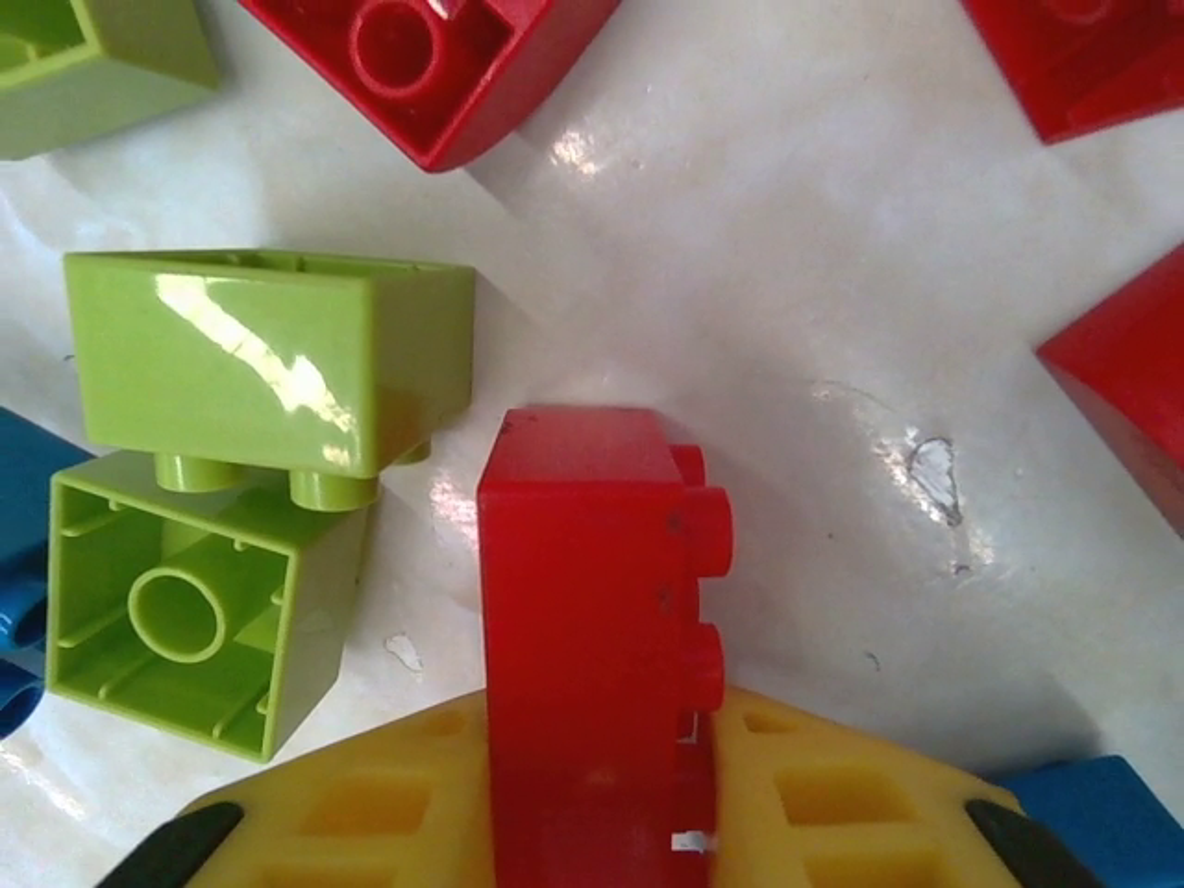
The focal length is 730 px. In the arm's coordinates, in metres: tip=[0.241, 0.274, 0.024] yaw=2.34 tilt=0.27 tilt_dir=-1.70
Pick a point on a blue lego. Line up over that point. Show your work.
Blue lego: at (1096, 803)
Where the gripper would land: (597, 726)
Gap right in the image: about 0.062 m
Gap up in the image: about -0.009 m
Image right, in the arm's axes = (cos(yaw), sin(yaw)) = (cos(2.34), sin(2.34)) = (-0.696, 0.718)
Image up, in the arm's axes = (-sin(yaw), cos(yaw)) = (-0.718, -0.696)
Move = gap right * image right + gap up * image up = 0.062 * (-0.696, 0.718) + (-0.009) * (-0.718, -0.696) = (-0.037, 0.051) m
New position = tip + move = (0.241, 0.274) + (-0.037, 0.051) = (0.204, 0.325) m
Distance to move = sqrt((-0.037)^2 + 0.051^2) = 0.063 m
Lined up before moving (within 0.02 m)? 0.063 >= 0.02, so no
